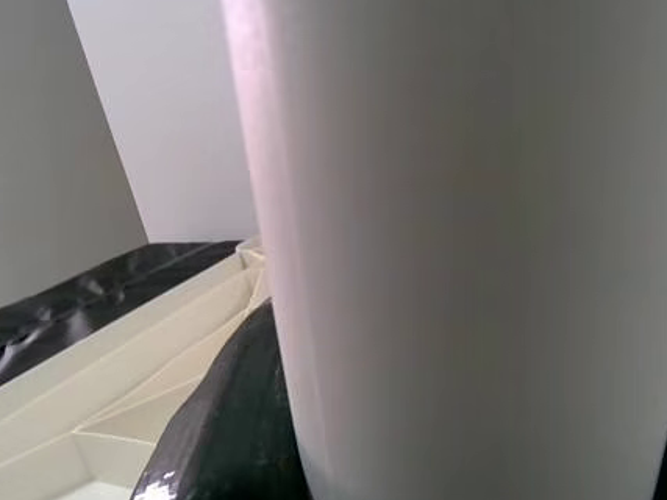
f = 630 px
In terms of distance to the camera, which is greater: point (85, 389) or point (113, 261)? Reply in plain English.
Point (113, 261) lies farther out.

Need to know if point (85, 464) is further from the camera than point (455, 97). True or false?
True.

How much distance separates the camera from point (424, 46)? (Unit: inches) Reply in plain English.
Its depth is about 2 inches.

